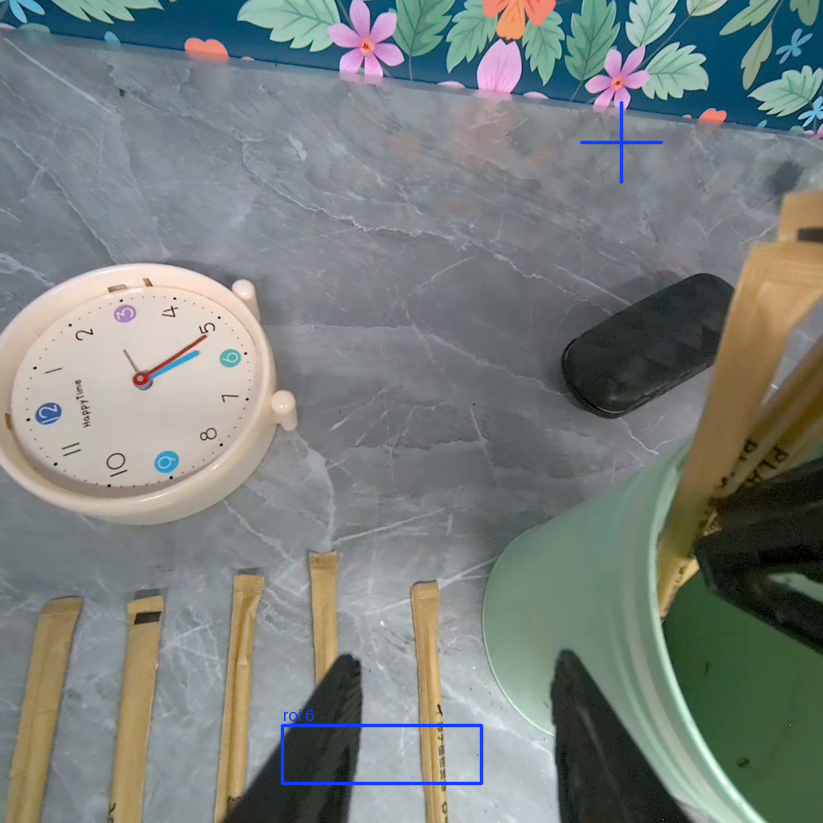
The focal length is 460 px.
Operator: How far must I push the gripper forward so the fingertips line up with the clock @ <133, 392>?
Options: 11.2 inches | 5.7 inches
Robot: 5.7 inches
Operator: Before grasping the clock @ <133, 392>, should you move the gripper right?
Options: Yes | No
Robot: No
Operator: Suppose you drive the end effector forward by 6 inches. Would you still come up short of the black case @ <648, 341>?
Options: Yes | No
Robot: Yes
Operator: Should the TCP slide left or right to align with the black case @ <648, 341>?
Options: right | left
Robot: right
